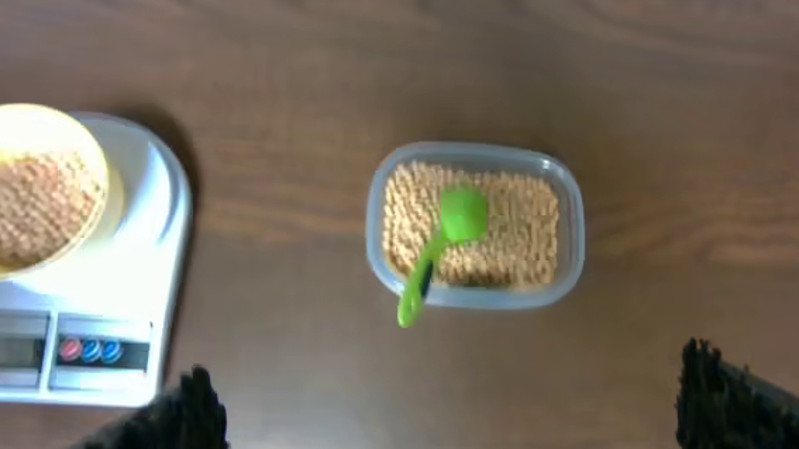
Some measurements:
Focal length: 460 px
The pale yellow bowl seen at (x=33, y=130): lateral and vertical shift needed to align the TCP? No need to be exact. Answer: left 0.29 m, then up 0.01 m
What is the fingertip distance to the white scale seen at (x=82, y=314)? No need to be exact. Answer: 0.36 m
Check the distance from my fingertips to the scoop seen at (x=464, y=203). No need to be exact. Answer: 0.27 m
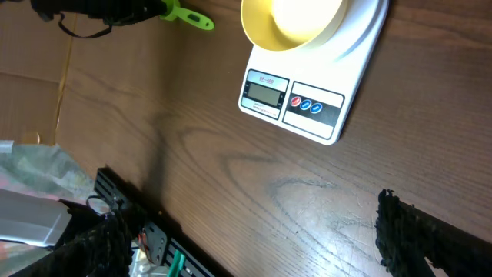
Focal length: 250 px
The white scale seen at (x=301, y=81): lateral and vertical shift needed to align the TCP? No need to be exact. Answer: right 0.07 m, then up 0.01 m
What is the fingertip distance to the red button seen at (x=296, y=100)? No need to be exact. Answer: 0.24 m
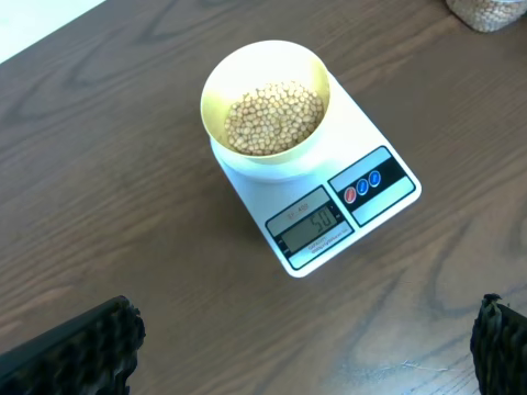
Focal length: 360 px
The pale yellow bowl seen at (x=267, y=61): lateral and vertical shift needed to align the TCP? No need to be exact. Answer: left 0.04 m, then up 0.04 m
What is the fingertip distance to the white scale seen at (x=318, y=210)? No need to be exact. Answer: 0.25 m
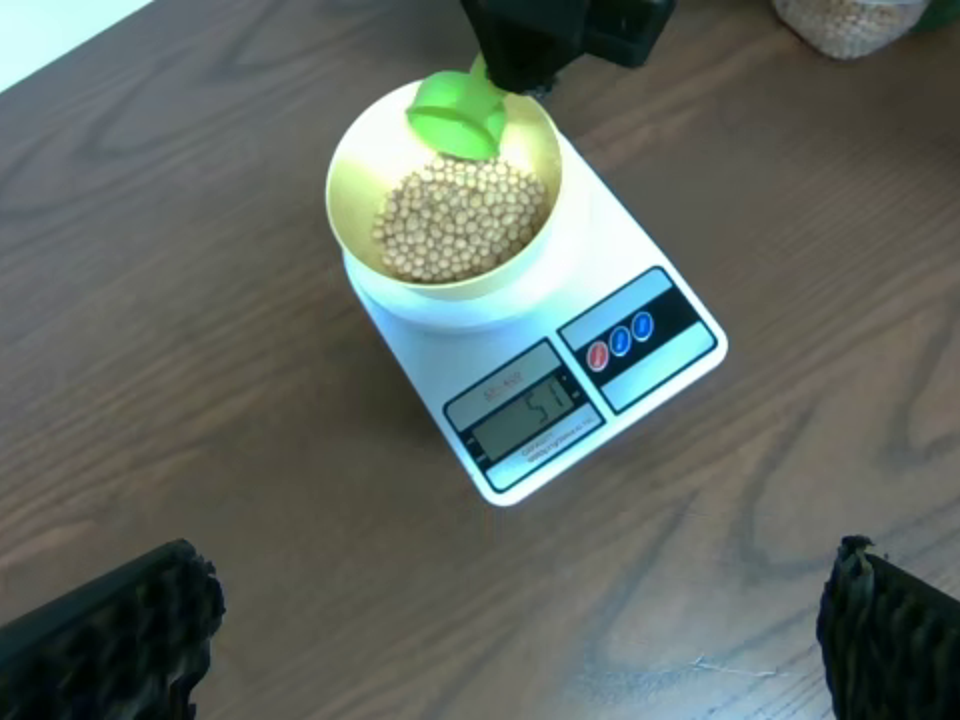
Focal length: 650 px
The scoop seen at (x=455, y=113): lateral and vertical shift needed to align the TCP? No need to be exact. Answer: left 0.03 m, then up 0.04 m
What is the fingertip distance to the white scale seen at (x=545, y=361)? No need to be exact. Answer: 0.25 m
